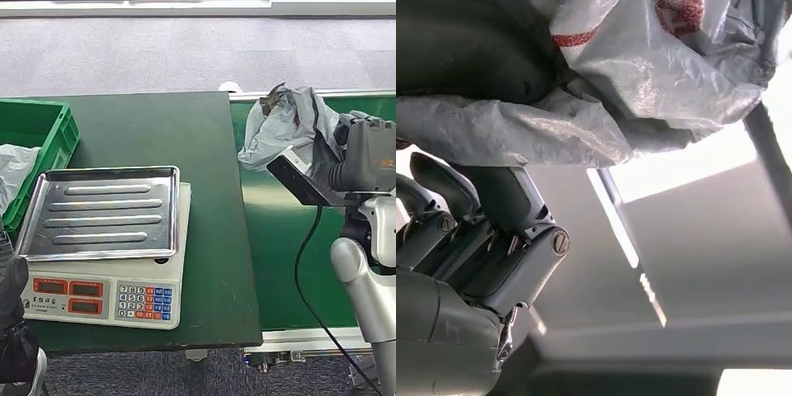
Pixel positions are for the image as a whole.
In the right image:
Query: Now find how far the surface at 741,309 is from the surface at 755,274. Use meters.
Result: 0.191 m
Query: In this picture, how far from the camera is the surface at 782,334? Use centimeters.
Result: 159.0 cm
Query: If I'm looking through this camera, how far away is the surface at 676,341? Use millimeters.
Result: 1909 mm
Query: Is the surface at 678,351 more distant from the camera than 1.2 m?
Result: yes
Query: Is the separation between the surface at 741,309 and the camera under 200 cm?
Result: yes
